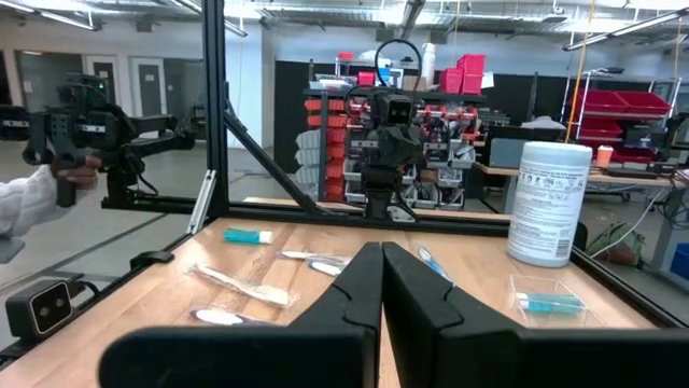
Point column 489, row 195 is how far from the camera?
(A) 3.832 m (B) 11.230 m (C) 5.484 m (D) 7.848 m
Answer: A
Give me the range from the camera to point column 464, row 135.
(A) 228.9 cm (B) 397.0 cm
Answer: A
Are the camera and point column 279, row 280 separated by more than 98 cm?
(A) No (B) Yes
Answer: A
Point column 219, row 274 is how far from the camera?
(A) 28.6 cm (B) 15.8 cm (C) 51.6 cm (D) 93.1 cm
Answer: C
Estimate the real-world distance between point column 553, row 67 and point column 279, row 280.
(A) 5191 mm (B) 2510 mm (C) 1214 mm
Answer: A
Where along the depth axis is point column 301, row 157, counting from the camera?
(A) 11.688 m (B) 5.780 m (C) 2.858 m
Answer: C
